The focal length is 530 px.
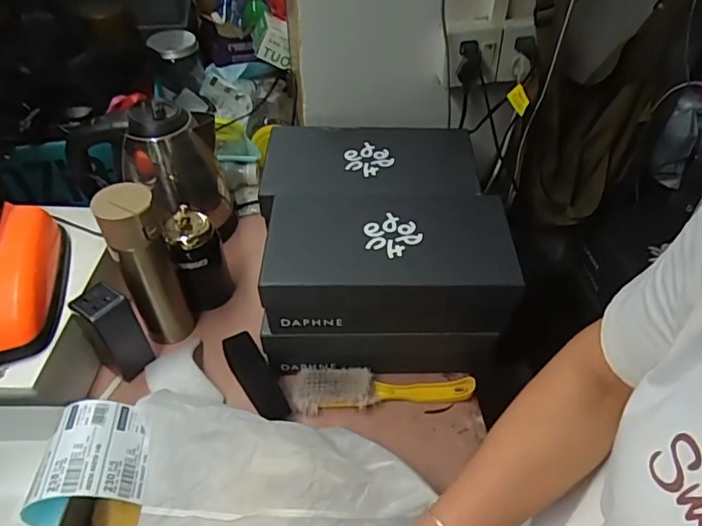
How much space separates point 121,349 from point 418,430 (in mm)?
390

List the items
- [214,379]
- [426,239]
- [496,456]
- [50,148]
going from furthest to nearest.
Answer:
1. [50,148]
2. [214,379]
3. [426,239]
4. [496,456]

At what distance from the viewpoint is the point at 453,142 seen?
0.784 metres

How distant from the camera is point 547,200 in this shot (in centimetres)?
92.8

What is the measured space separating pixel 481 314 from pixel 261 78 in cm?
74.3

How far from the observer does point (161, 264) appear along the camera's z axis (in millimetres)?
687

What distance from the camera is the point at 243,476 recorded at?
1.814 ft

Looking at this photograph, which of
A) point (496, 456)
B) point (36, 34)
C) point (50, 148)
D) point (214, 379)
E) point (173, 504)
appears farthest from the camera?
point (36, 34)

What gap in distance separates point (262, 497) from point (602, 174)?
75.6cm

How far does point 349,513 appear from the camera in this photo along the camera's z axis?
0.516 m

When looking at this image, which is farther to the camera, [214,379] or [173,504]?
[214,379]

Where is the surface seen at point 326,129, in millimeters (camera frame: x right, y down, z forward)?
(-36, -203, 804)

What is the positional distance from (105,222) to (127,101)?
0.368 m

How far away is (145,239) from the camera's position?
2.045ft

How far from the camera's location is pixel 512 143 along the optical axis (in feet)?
2.784

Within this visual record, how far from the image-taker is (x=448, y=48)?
2.529ft

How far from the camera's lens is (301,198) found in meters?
0.669

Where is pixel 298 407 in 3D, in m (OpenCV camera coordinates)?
(-0.065, 0.184, 0.678)

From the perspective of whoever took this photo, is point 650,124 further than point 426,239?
Yes

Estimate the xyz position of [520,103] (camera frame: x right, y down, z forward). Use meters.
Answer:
(0.250, -0.235, 0.759)

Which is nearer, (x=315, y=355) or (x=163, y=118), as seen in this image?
(x=315, y=355)

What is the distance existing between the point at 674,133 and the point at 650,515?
88.5cm

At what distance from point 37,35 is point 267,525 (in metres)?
0.891
